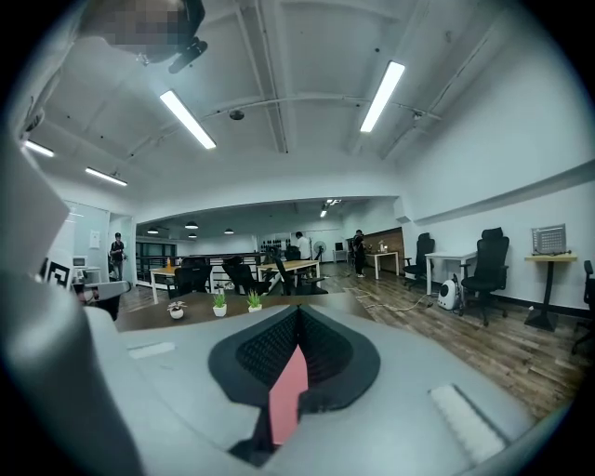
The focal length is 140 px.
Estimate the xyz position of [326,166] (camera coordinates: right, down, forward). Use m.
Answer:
(0.569, -1.512, 2.940)

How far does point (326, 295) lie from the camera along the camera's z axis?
83.8cm

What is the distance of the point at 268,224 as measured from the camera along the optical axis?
4.842 m

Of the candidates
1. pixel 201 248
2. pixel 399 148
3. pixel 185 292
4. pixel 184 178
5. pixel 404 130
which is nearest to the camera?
pixel 185 292

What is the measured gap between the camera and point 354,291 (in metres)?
2.843

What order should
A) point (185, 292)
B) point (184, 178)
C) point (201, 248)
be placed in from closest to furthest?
point (185, 292), point (184, 178), point (201, 248)

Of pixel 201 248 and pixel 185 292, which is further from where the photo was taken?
pixel 201 248

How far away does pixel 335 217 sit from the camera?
502.3 cm

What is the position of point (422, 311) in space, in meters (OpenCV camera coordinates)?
(1.687, 1.084, 1.437)

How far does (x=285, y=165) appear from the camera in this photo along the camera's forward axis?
2.958m

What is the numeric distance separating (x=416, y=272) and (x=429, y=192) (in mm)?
1562

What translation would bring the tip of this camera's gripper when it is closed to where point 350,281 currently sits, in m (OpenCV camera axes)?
(1.393, 1.263, 3.586)

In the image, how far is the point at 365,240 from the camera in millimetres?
5236

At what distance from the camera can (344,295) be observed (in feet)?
2.646

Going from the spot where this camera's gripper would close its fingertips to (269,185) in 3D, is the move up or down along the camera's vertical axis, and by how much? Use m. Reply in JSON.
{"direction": "up", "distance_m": 1.123}

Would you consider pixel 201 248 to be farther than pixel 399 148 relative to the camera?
Yes

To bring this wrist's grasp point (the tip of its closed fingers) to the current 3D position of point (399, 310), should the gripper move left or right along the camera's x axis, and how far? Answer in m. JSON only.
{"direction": "right", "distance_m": 1.457}

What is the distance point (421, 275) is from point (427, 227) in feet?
3.342

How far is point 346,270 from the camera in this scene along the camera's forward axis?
5.050 m

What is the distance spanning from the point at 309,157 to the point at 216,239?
4046mm

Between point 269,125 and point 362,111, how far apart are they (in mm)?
1752

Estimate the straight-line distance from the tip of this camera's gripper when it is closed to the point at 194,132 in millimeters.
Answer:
2533

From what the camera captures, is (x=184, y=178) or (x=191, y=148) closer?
(x=191, y=148)

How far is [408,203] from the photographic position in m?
2.698

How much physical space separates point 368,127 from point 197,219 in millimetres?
5655

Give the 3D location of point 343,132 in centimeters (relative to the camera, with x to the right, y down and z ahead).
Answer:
(88.5, -214.3, 250.5)

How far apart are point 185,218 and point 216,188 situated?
8.741 feet
